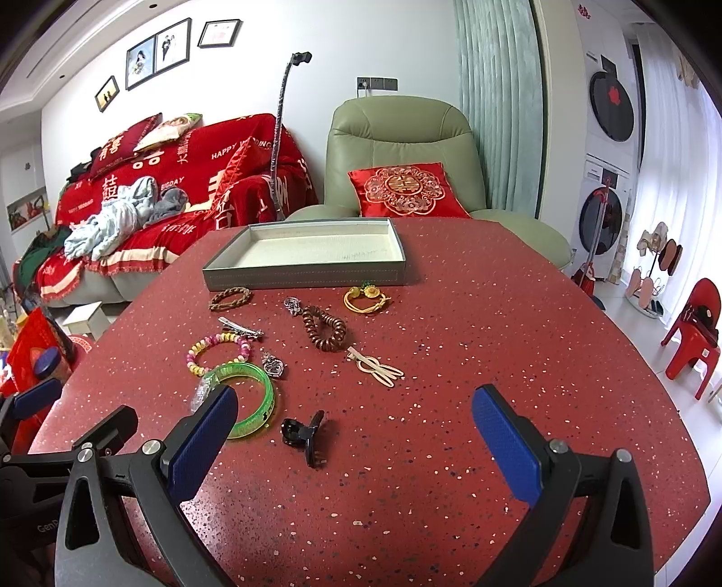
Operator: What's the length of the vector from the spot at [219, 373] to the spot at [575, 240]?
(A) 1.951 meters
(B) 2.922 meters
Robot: A
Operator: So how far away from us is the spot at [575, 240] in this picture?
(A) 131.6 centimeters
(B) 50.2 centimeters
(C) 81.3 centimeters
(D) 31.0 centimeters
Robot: A
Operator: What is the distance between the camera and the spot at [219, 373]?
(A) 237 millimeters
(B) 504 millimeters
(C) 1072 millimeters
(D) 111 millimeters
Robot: A
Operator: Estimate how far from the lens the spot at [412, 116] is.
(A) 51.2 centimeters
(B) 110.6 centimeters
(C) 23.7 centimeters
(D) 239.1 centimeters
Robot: B
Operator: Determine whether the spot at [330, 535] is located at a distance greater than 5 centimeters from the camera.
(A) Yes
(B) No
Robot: A
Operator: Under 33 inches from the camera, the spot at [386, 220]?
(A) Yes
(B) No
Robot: A
